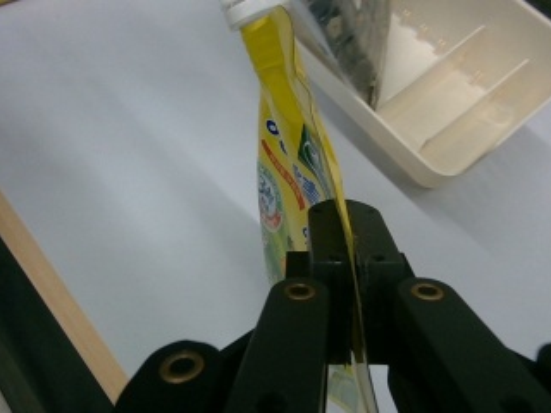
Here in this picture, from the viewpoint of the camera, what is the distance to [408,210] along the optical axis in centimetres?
32.9

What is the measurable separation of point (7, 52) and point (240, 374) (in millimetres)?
495

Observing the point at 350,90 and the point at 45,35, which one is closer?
the point at 350,90

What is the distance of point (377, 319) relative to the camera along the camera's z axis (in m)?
0.077

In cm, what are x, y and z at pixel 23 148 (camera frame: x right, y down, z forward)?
(-24.0, -5.5, 37.7)

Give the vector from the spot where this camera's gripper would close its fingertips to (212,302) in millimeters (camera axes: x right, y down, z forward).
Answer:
(-70, 73, 204)

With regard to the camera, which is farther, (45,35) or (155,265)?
(45,35)

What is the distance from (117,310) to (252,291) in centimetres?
11.1

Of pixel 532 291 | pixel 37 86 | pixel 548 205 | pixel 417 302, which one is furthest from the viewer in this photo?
pixel 37 86

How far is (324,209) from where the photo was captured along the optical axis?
11.0 centimetres

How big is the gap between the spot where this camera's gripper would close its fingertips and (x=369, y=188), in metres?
0.238

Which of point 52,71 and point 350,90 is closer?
point 350,90

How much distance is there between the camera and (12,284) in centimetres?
40.2

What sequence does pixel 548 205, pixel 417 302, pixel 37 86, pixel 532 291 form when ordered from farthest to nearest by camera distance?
1. pixel 37 86
2. pixel 548 205
3. pixel 532 291
4. pixel 417 302

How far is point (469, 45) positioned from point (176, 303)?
1.140 ft

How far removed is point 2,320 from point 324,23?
406 millimetres

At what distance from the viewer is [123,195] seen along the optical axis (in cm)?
35.3

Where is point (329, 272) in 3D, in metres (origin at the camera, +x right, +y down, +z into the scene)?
(0.012, 0.014, 0.080)

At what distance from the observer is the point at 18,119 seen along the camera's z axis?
389 millimetres

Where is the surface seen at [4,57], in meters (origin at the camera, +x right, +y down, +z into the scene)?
(-0.283, -0.156, 0.416)

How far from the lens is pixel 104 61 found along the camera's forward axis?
40.6 cm

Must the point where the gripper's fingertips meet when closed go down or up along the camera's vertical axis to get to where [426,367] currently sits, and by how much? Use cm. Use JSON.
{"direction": "down", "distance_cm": 1.9}

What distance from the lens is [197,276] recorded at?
1.062 feet

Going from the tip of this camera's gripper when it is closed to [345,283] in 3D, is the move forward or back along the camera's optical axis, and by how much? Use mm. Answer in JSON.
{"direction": "back", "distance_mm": 31}

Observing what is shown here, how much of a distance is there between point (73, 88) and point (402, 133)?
0.334 m

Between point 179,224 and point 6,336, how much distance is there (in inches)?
8.28

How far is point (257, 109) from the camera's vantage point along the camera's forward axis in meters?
0.375
